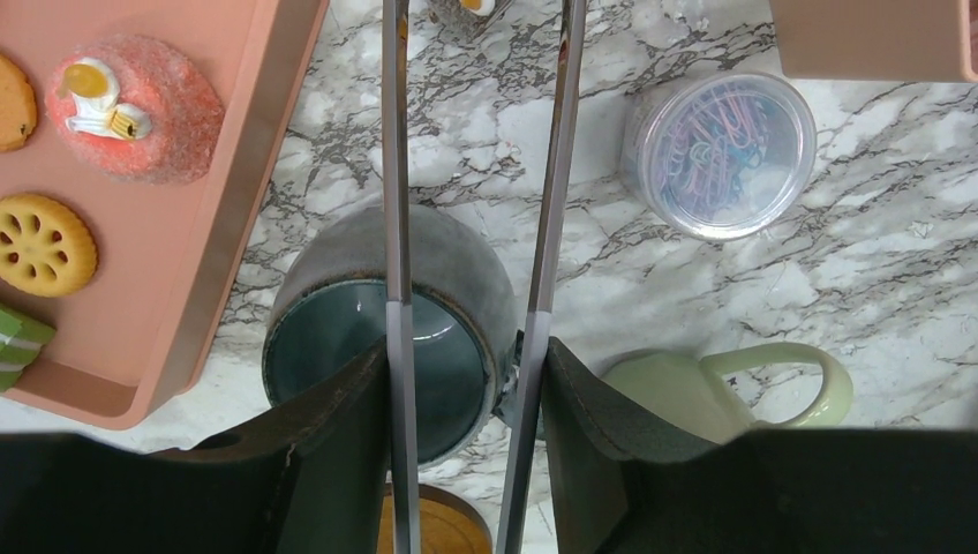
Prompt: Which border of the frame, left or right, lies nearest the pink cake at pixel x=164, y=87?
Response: left

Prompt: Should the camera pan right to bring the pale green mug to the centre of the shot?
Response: yes

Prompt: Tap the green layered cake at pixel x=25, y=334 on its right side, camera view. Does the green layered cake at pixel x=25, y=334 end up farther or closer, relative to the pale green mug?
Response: farther

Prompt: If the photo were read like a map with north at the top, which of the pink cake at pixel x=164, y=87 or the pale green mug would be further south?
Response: the pale green mug

